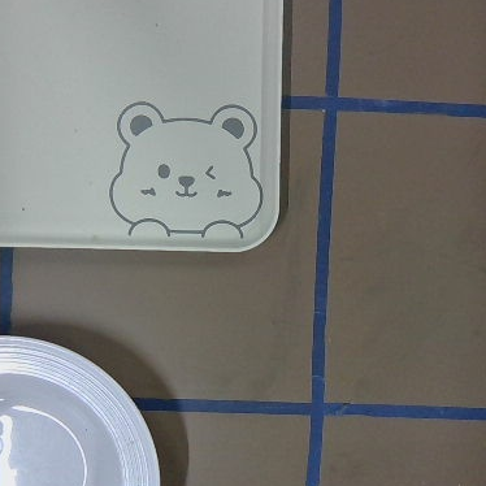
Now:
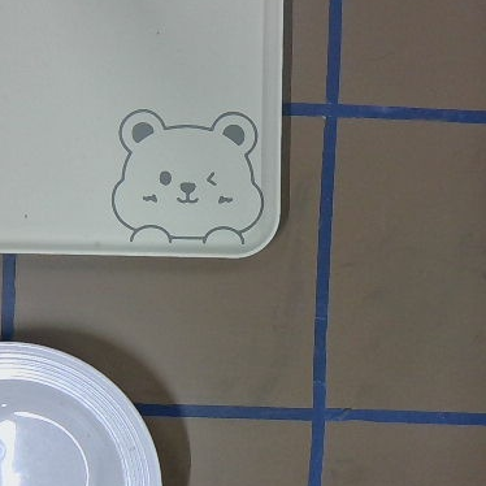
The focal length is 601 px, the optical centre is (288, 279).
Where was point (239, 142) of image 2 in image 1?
[238, 135]
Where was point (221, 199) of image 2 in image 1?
[220, 193]
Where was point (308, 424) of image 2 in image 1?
[307, 418]
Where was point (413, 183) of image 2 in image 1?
[413, 178]
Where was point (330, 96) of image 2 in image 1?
[330, 90]
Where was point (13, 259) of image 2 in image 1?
[11, 252]
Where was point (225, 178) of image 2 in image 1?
[224, 172]
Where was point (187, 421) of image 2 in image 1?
[186, 416]
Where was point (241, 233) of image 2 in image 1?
[239, 227]
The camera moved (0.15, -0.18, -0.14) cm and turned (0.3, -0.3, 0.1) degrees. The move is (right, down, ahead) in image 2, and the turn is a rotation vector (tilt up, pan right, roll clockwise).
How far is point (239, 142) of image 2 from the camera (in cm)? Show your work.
Same point in image 1: (238, 135)
Lens distortion: small
Without the rotation = (238, 135) rotated by (-0.3, 0.3, -0.1) degrees = (241, 138)
Parallax in y = 138 − 142 = -4 px, too small to triangulate
Depth ≈ 46.5 cm
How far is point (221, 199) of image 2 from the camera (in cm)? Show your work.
Same point in image 1: (220, 193)
Lens distortion: small
Without the rotation = (220, 193) rotated by (-0.3, 0.3, -0.1) degrees = (223, 196)
Parallax in y = 196 − 199 = -3 px, too small to triangulate
Depth ≈ 46.7 cm
